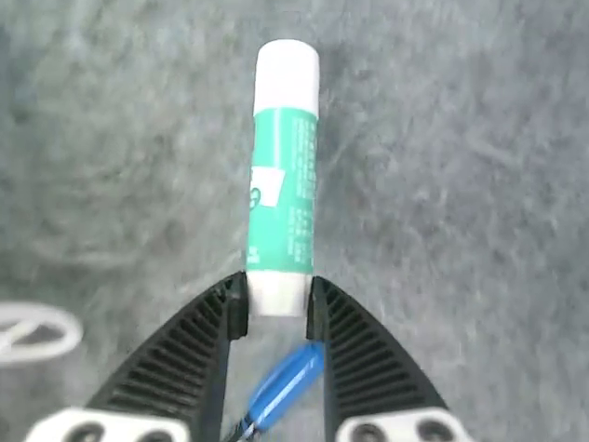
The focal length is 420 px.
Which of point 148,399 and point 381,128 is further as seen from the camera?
point 381,128

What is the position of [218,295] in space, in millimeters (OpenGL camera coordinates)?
(-21, -21, -118)

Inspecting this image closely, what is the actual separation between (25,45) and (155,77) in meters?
0.05

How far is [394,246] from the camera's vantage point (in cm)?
16.9

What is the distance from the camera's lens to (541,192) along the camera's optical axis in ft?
0.55

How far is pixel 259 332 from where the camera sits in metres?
0.17

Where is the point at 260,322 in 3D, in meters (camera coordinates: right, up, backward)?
(-0.014, -0.042, -0.173)

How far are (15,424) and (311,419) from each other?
4.95 inches

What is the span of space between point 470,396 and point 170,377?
142 millimetres

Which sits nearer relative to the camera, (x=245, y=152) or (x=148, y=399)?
(x=148, y=399)

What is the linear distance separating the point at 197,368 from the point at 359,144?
0.344ft

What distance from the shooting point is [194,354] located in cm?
9.5

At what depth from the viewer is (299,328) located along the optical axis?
17.4cm

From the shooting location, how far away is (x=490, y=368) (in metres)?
0.18

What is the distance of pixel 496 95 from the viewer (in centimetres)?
16.2

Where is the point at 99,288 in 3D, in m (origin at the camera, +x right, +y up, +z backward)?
(-0.078, -0.027, -0.169)

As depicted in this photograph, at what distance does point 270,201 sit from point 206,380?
5.5cm

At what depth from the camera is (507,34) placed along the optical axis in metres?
0.16

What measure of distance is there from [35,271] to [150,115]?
0.08 meters

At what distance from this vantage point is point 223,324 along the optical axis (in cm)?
10.7
